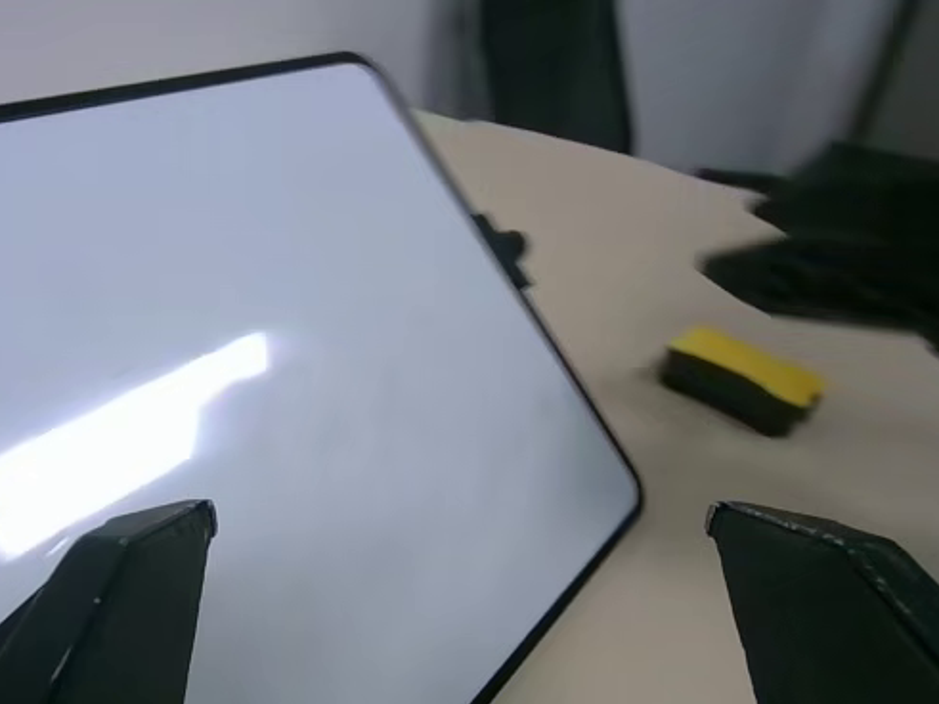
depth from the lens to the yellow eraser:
34.4 cm
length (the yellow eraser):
6.8 cm
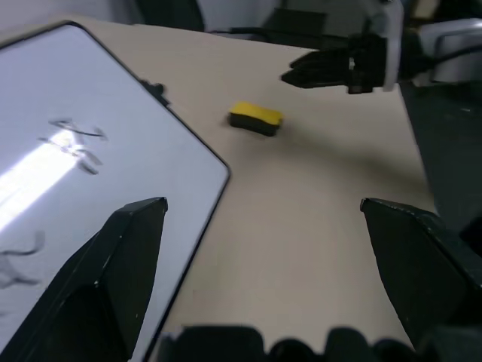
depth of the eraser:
37.7 cm
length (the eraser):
6.8 cm
